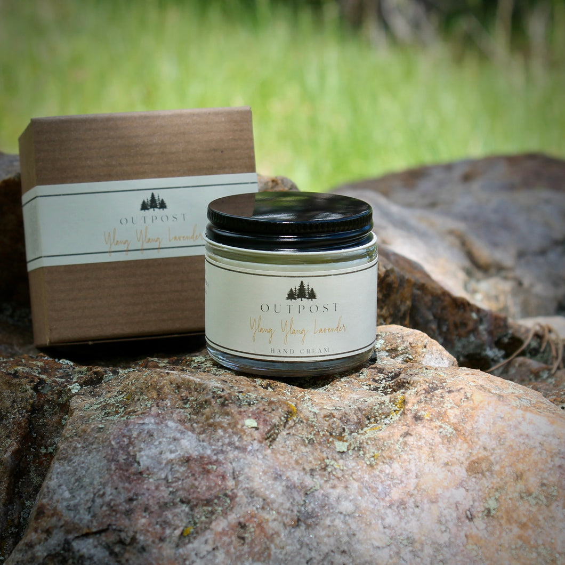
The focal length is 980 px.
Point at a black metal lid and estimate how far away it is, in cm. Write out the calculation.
Position in the image: (290, 220)
Opposite edges: (209, 220), (372, 222)
Apparent span = √((372 - 209)² + (222 - 220)²) = 163 px
Physical span ≈ 5.5 cm
Distance from the camera = focal length · physical span / apparent span = 980 · 5.5 / 163 = 33.1 cm
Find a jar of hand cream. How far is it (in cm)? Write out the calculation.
Position in the image: (291, 283)
Opposite edges: (282, 192), (298, 375)
Apparent span = √((298 - 282)² + (375 - 192)²) = 184 px
Physical span ≈ 6.3 cm
Distance from the camera = focal length · physical span / apparent span = 980 · 6.3 / 184 = 33.6 cm
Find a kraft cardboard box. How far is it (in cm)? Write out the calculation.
Position in the image: (126, 217)
Opposite edges: (41, 346), (192, 111)
Apparent span = √((192 - 41)² + (346 - 111)²) = 279 px
Physical span ≈ 11.2 cm
Distance from the camera = focal length · physical span / apparent span = 980 · 11.2 / 279 = 39.3 cm
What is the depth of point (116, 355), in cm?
39.6
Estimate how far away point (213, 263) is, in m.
0.34
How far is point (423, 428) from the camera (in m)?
0.31
